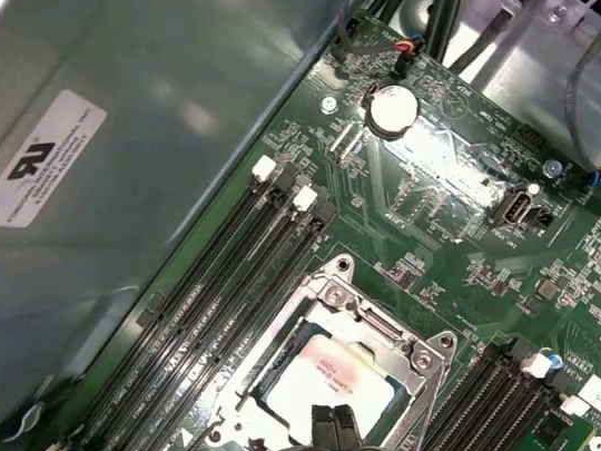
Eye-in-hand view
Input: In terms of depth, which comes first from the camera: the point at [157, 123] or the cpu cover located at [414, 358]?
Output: The point at [157, 123]
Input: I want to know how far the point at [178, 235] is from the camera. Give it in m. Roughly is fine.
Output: 0.19 m
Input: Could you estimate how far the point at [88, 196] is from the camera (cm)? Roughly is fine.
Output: 11 cm
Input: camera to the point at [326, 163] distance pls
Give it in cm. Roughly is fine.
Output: 19 cm
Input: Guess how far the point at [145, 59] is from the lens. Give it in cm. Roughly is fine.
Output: 9 cm
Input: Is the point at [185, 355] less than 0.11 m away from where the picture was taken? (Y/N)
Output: N
